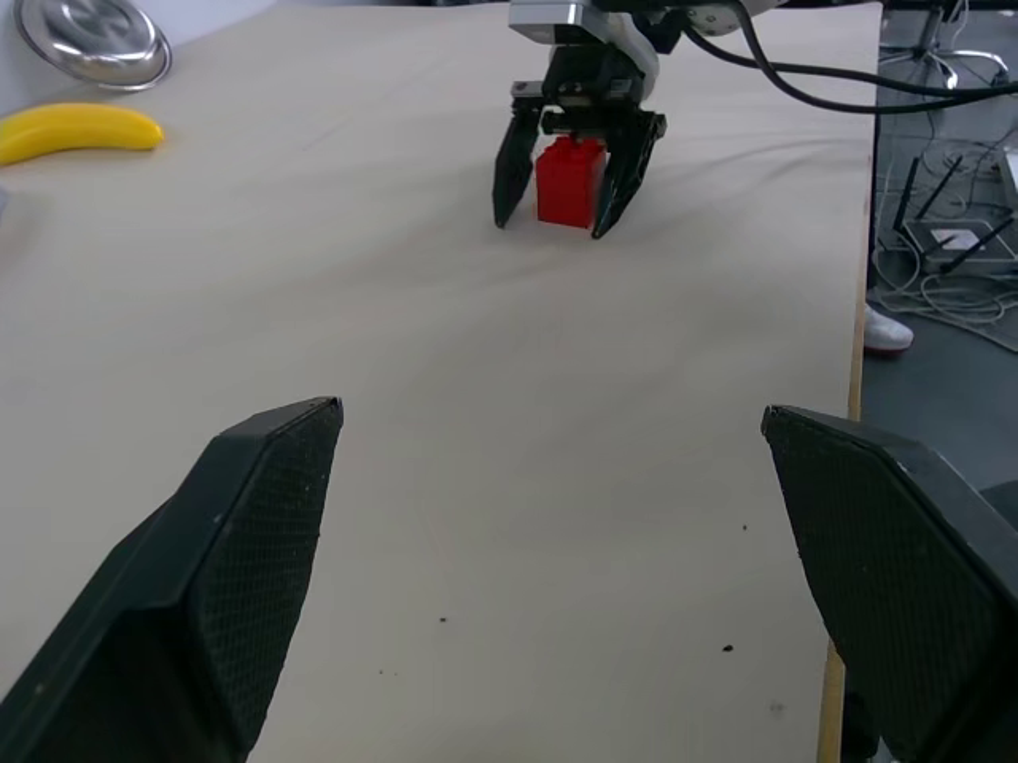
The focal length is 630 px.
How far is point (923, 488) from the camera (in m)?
0.068
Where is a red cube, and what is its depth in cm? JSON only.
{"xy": [571, 178], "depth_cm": 35.4}
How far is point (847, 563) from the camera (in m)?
0.078
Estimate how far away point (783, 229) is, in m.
0.347
